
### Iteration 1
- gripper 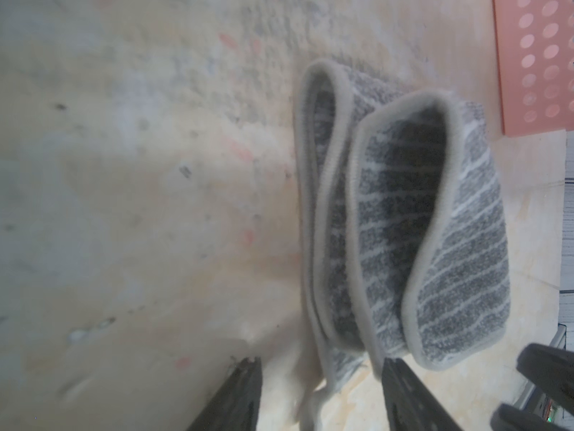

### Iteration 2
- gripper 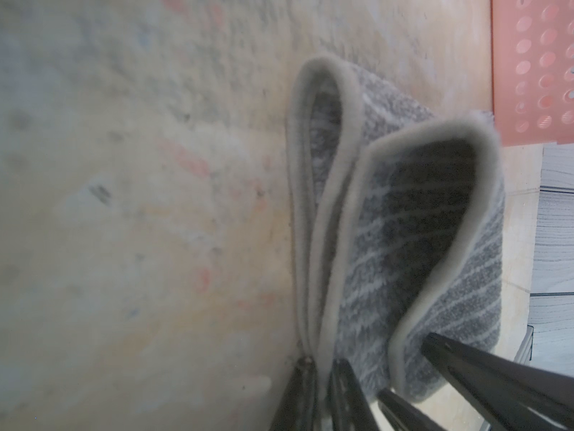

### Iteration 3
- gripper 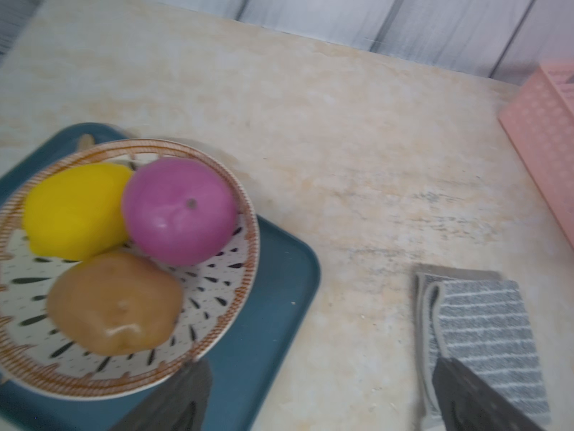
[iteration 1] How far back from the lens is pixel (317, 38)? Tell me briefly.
10.6 cm from the camera.
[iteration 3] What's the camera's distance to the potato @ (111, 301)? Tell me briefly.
Roughly 17.7 cm.
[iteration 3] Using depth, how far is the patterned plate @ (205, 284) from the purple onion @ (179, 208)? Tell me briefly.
Around 7.8 cm.
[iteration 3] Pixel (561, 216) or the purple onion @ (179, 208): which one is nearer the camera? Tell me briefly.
The purple onion @ (179, 208), by the look of it.
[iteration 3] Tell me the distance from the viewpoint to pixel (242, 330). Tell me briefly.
Approximately 22.5 cm.
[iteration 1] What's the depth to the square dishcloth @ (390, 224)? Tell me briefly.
Depth: 9.5 cm.
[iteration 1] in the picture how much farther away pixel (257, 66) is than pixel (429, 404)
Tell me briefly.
About 3.1 cm.
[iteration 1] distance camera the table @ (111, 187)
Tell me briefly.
Approximately 7.2 cm.
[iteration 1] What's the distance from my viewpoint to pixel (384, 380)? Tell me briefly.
I'd say 8.4 cm.
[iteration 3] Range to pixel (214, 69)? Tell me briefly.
It's roughly 35.0 cm from the lens.
